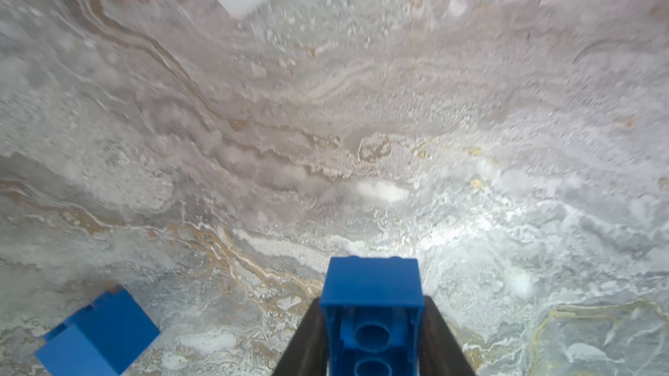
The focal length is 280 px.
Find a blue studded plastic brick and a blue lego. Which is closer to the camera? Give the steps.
Blue studded plastic brick: pixel (373, 294), depth ~ 8.4 cm
Blue lego: pixel (90, 349), depth ~ 15.6 cm
Depths: 8.4 < 15.6
Closer: blue studded plastic brick
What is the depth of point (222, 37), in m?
0.165
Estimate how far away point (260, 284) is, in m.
0.186
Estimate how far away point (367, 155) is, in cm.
17.5
